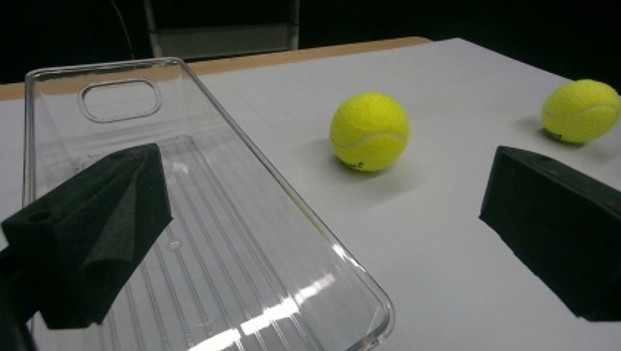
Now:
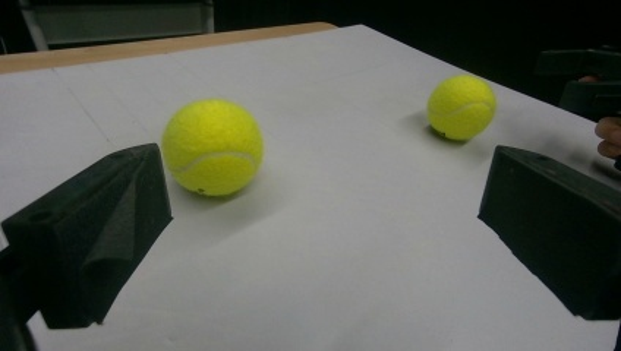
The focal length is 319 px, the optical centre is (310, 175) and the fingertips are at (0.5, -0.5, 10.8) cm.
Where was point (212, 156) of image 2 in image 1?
[378, 135]
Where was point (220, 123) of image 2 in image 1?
[384, 110]
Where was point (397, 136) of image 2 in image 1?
[511, 137]
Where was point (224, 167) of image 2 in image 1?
[386, 144]
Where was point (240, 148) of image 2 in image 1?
[398, 131]
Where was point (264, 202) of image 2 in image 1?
[403, 180]
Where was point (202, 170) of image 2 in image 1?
[369, 146]
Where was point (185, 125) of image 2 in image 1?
[357, 110]
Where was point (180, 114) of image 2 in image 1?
[351, 102]
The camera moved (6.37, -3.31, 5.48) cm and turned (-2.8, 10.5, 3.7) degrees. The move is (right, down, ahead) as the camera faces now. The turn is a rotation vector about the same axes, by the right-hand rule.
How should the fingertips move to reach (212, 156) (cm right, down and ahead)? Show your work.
Match in image 1: (378, 135)
Lens distortion: small
Without the rotation = (378, 135) rotated by (2.8, -10.5, -3.7) degrees = (316, 118)
Parallax in x = 316 - 212 = 104 px
Pixels from centre = 316 - 310 = 6 px
Depth = (focal length · move right - pixels from centre · move ahead) / parallax = (319 · 6.37 - 6 · 5.48) / 104 = (2032.03 - 32.88) / 104 = 1999.15 / 104 = 19.2 cm
Right of the camera = (x - centre x) · depth / focal length = (212 - 310) · 19.2 / 319 = -5.9 cm
Down from the camera = (y - centre y) · depth / focal length = (156 - 175) · 19.2 / 319 = -1.1 cm
From the fingertips = (right, down, depth) - fingertips = (-5.9, -1.1, 19.2) - (0.5, -0.5, 10.8) = (-6.4, -0.6, 8.4) cm
If I closed now, would that point be between the fingertips? no
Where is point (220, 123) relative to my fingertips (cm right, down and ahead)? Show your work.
Match in image 1: (384, 110)
Lens distortion: small
Without the rotation = (384, 110) rotated by (2.8, -10.5, -3.7) degrees = (320, 93)
Parallax in x = 320 - 220 = 100 px
Pixels from centre = 320 - 310 = 10 px
Depth = (focal length · move right - pixels from centre · move ahead) / parallax = (319 · 6.37 - 10 · 5.48) / 100 = (2032.03 - 54.8) / 100 = 1977.23 / 100 = 19.8 cm
Right of the camera = (x - centre x) · depth / focal length = (220 - 310) · 19.8 / 319 = -5.6 cm
Down from the camera = (y - centre y) · depth / focal length = (123 - 175) · 19.8 / 319 = -3.2 cm
From the fingertips = (right, down, depth) - fingertips = (-5.6, -3.2, 19.8) - (0.5, -0.5, 10.8) = (-6.1, -2.7, 9.0) cm
If I closed now, would that point be between the fingertips? no
